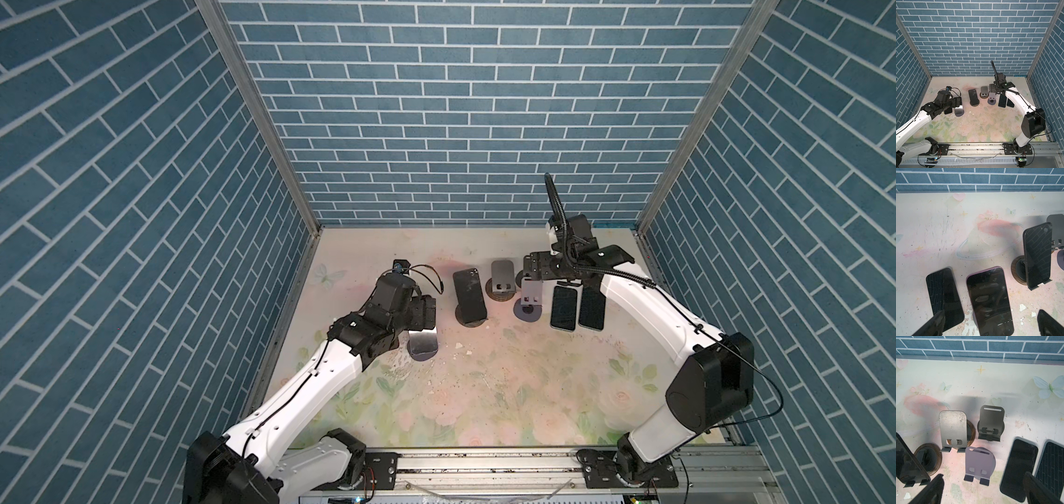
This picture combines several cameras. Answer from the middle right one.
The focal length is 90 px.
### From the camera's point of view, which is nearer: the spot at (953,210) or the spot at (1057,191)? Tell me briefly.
It looks like the spot at (953,210) is nearer.

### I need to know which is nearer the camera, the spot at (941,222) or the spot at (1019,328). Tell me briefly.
Closer: the spot at (1019,328)

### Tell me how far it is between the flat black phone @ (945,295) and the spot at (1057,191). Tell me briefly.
approx 703 mm

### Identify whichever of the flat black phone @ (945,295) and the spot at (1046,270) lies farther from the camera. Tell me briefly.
That would be the flat black phone @ (945,295).

